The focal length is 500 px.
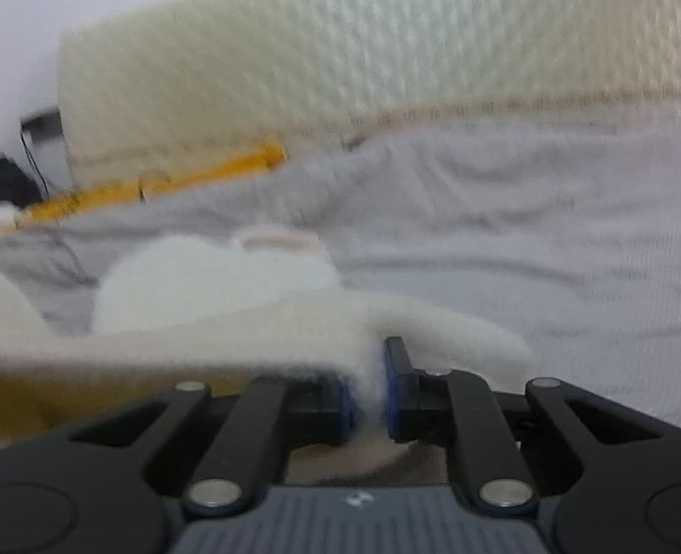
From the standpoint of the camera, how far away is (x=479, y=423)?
7.8 centimetres

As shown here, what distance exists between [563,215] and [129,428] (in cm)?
70.7

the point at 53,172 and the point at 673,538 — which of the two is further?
the point at 53,172

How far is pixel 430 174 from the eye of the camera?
739 mm

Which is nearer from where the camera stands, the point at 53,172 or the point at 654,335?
the point at 654,335

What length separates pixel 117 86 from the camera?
41.65 inches

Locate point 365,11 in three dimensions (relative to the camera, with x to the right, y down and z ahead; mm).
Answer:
(50, -569, 961)

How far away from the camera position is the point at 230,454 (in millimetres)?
70

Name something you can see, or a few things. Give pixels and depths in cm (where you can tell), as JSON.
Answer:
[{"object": "garment", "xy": [219, 285]}, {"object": "grey bedspread", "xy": [622, 285], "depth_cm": 47.2}]

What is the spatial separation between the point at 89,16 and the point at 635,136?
1309 mm

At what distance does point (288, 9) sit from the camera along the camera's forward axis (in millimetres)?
971

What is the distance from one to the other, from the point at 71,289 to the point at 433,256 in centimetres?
54.6

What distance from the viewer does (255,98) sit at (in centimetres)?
103.4

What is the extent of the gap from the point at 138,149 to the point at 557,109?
0.964 meters

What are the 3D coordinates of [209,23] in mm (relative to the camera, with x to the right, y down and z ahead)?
(-303, -564, 991)

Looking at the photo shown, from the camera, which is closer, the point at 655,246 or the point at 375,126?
the point at 655,246

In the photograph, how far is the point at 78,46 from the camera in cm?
104.5

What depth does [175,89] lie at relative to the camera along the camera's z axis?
1044mm
